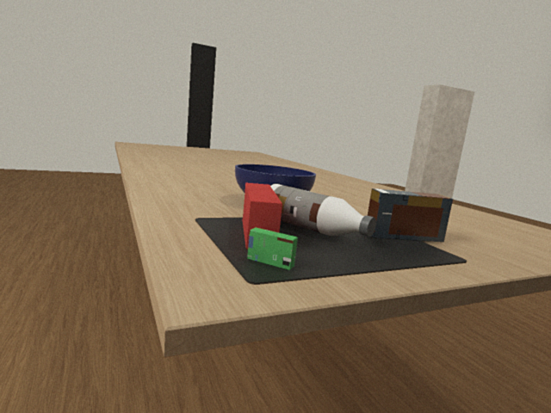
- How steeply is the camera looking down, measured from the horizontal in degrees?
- Around 12°.
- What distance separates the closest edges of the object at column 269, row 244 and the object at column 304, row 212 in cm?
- Around 14 centimetres.
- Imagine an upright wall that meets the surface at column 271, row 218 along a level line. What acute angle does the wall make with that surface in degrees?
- Around 0°.
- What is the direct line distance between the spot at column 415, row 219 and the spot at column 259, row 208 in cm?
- Around 29 centimetres.
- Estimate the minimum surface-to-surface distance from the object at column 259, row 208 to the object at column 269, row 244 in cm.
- Around 2 centimetres.
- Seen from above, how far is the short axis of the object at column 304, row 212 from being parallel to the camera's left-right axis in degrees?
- Around 51°.
